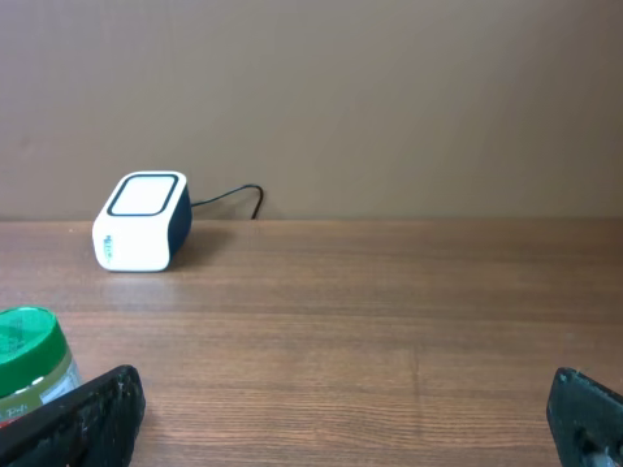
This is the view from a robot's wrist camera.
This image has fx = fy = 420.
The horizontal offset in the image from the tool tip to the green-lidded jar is 20.5 centimetres left.
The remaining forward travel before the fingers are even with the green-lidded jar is 12.2 centimetres.
